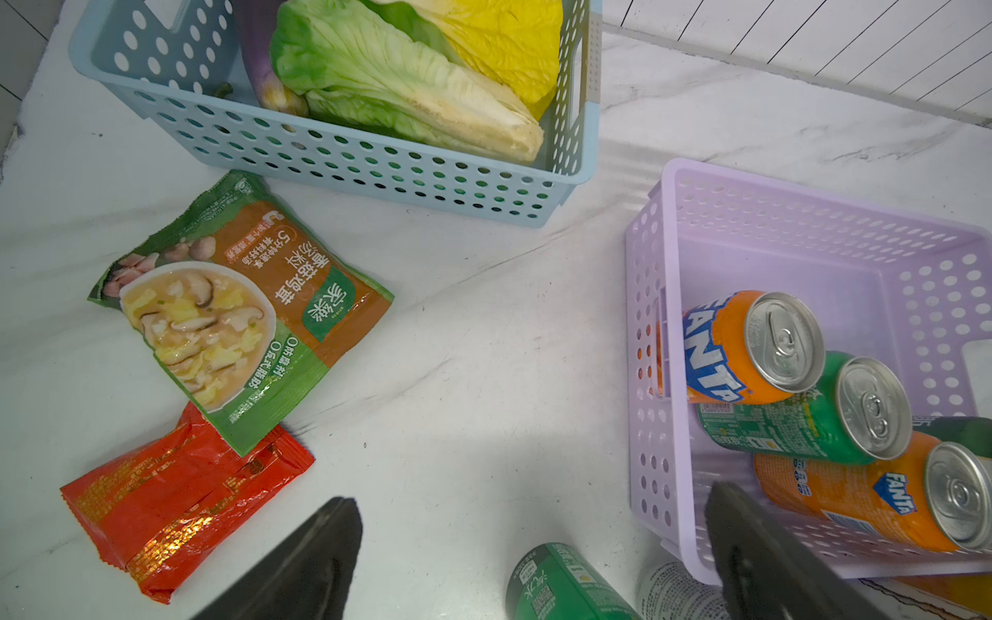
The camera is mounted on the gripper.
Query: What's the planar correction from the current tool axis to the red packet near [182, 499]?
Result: Left: 0.187m; down: 0.089m.
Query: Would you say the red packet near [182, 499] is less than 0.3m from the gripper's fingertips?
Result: Yep.
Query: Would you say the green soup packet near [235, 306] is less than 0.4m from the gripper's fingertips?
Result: Yep.
